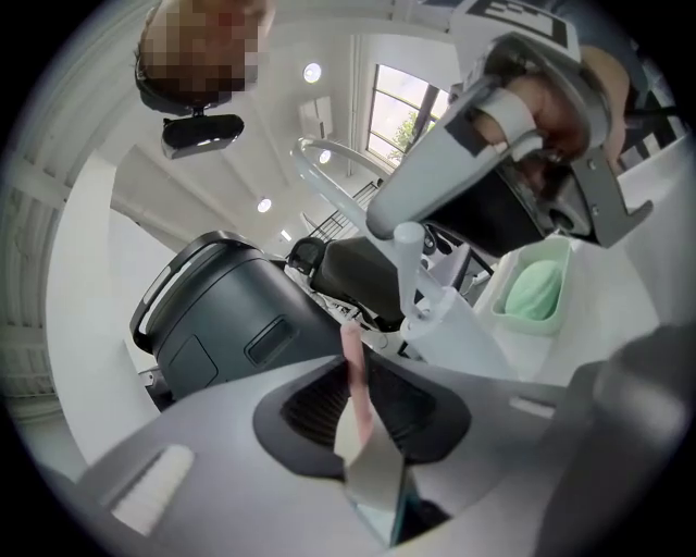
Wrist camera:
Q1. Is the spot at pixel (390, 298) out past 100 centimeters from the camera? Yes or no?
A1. No

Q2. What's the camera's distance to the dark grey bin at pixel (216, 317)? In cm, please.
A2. 33.0

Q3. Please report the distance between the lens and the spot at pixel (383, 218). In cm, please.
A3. 9.0

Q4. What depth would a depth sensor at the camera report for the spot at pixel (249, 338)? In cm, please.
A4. 33.0

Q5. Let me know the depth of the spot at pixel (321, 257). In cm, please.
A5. 93.6

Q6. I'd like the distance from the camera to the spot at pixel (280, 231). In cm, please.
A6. 756.2

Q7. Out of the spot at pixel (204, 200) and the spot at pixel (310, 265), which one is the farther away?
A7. spot at pixel (204, 200)

